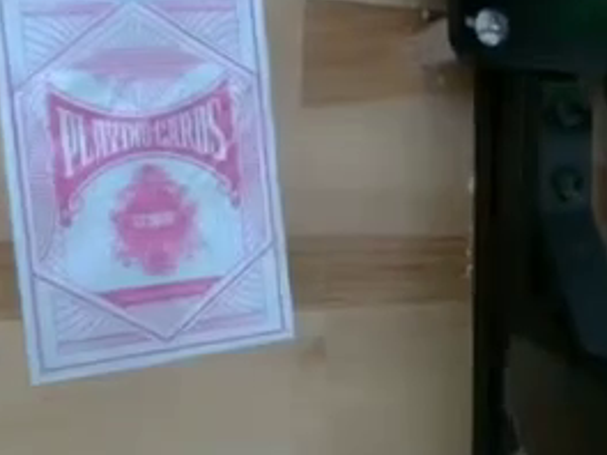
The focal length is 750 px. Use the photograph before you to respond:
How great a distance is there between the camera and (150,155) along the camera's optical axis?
0.186 meters

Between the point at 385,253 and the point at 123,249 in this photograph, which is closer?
the point at 123,249

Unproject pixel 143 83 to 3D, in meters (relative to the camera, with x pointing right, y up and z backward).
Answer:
(-0.040, 0.036, -0.184)

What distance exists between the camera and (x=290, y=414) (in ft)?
0.691

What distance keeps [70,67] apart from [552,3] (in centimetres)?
13.2

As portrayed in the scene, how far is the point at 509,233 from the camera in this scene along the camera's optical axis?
228 mm

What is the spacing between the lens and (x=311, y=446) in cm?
21.4

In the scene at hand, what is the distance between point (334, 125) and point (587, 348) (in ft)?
0.289

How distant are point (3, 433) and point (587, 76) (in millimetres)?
184

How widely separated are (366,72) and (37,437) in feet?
0.440

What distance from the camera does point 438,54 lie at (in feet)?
0.750

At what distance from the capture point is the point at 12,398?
0.574ft

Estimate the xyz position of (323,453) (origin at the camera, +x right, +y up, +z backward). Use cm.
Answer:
(0.5, -6.4, -21.6)

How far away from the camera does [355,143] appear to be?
8.61 inches

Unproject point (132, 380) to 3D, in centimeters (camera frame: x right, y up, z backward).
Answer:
(-4.4, -4.0, -18.9)

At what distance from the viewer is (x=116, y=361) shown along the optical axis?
0.184 m

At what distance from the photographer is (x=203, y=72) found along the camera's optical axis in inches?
7.61

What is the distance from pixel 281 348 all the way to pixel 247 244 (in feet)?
0.103

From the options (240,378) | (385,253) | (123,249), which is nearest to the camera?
(123,249)

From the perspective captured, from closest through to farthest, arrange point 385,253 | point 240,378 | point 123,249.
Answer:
point 123,249, point 240,378, point 385,253

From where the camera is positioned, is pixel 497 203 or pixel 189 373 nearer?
pixel 189 373

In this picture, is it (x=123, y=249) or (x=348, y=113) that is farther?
(x=348, y=113)
